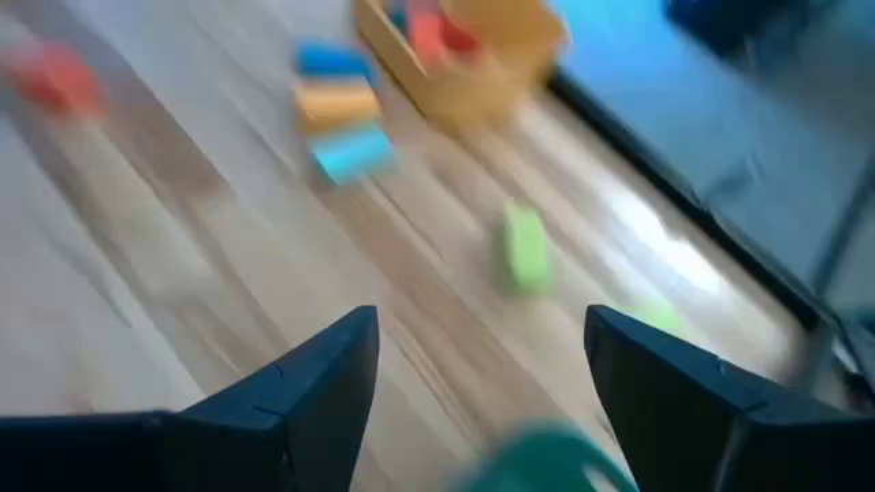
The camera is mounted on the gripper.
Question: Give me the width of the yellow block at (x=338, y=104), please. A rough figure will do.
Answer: Just about 4 centimetres.

